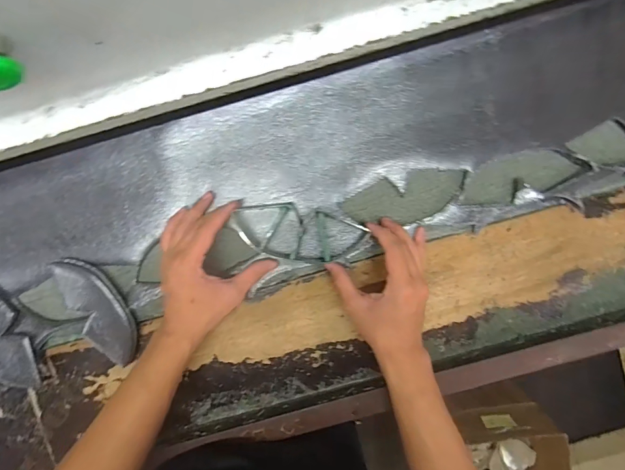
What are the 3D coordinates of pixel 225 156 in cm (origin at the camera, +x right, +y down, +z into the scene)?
(-10.2, -9.1, 43.7)

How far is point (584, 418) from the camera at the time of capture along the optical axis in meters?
1.451

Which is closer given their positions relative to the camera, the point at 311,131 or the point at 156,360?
the point at 156,360

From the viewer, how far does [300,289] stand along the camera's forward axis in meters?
0.465

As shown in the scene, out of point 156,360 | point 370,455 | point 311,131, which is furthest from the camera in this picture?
point 370,455

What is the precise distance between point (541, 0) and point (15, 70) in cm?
42.6

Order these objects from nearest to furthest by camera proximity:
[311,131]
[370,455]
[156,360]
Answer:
[156,360] → [311,131] → [370,455]

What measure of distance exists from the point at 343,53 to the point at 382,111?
112 millimetres

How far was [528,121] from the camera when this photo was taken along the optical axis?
1.450ft

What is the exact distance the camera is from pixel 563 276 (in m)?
0.475

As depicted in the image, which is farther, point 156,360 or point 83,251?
point 83,251

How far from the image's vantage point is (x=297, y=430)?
443 millimetres

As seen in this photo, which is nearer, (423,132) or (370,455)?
(423,132)

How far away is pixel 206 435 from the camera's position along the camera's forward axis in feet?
1.462

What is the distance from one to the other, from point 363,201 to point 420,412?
0.761 feet

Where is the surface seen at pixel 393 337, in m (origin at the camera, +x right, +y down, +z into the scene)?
(0.084, 0.106, 0.403)

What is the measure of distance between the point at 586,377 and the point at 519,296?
50.55 inches

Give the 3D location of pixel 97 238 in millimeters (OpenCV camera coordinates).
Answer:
(-253, 4, 440)

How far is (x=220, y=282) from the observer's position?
0.410 metres

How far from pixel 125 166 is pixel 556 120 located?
0.495 meters

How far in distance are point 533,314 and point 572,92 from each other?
0.259 meters

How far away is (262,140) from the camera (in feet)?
1.430

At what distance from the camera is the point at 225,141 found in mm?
435
